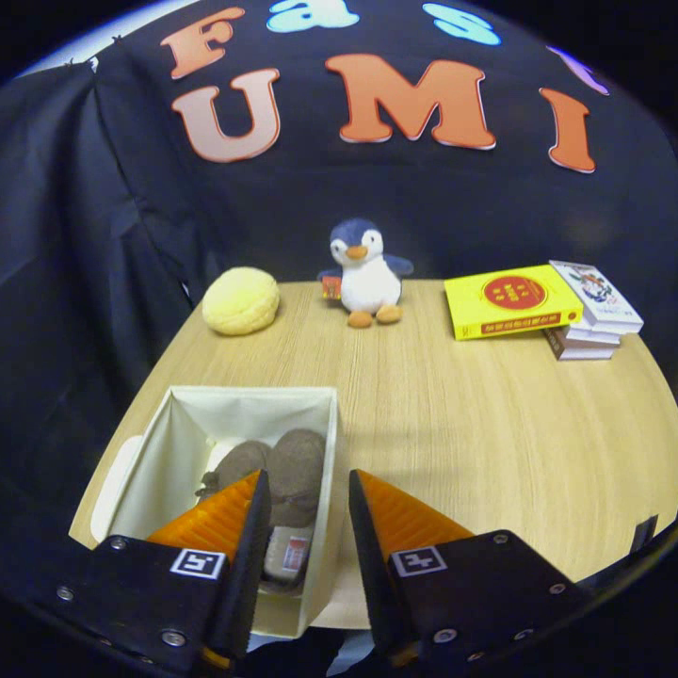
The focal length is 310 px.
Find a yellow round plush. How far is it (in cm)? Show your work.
Position in the image: (241, 299)
Opposite edges: (201, 301), (280, 301)
Size in the image = 280 − 201 = 79 px
True size ≈ 15.7 cm
Distance from the camera = focal length × true size ÷ size in the image = 310 × 15.7 ÷ 79 = 61.6 cm
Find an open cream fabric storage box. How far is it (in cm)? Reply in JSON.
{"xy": [166, 453], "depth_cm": 29.4}
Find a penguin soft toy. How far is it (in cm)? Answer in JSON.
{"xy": [364, 273], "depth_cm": 55.4}
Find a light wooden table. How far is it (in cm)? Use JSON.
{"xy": [495, 424], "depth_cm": 38.3}
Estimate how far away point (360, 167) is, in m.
0.589
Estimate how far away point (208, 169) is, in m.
0.686
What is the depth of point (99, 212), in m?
0.708
